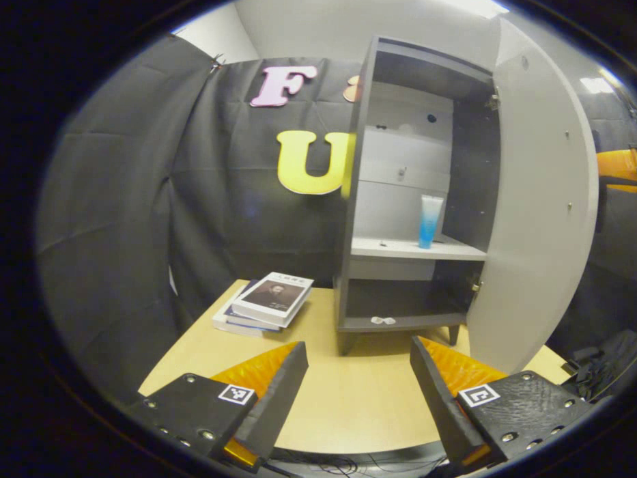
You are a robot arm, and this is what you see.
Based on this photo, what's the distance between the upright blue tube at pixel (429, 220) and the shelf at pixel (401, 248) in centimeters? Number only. 10.0
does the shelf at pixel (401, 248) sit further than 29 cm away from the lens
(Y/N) Y.
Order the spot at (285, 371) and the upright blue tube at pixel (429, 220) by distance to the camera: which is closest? spot at (285, 371)
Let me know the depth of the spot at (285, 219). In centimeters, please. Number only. 88.3
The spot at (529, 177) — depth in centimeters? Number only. 26.4
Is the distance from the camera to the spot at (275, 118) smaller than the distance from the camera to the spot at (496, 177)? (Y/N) N.
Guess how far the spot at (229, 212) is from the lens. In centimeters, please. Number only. 88.0
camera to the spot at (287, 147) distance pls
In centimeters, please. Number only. 84.1
